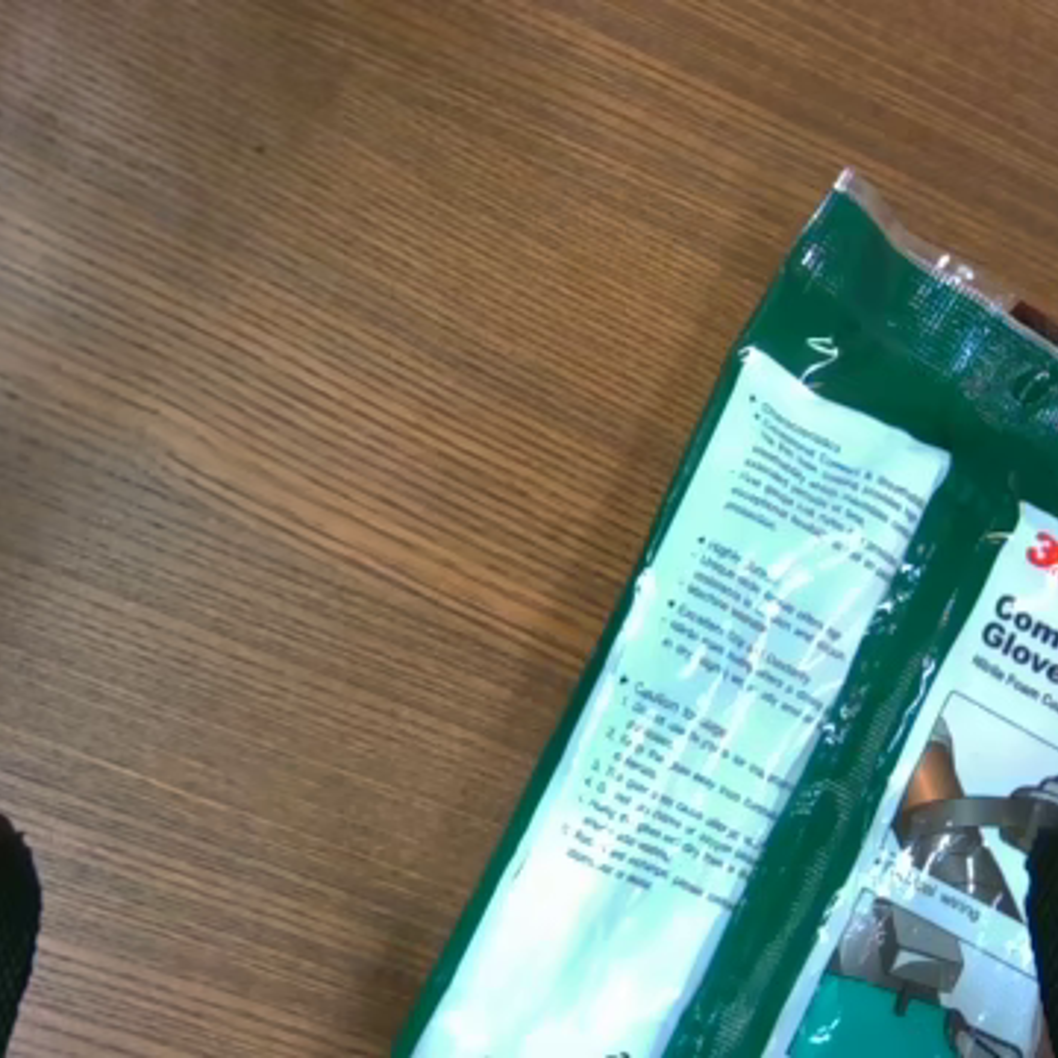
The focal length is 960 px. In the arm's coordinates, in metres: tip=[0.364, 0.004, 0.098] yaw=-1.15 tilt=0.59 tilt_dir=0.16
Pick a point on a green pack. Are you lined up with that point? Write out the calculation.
Green pack: pixel (906, 633)
Spot straight below the gripper: (434, 746)
Offset right in the image ≈ 0.101 m
Offset up in the image ≈ 0.024 m
Image right, in the arm's axes = (cos(yaw), sin(yaw)) = (cos(-1.15), sin(-1.15)) = (0.408, -0.913)
Image up, in the arm's axes = (-sin(yaw), cos(yaw)) = (0.913, 0.408)
Move = offset right * image right + offset up * image up = 0.101 * (0.408, -0.913) + 0.024 * (0.913, 0.408) = (0.063, -0.082) m
Goal = tip + move = (0.364, 0.004) + (0.063, -0.082) = (0.427, -0.078) m
Length of the move = sqrt(0.063^2 + (-0.082)^2) = 0.103 m
Lined up (within 0.02 m)? 0.103 >= 0.02, so no
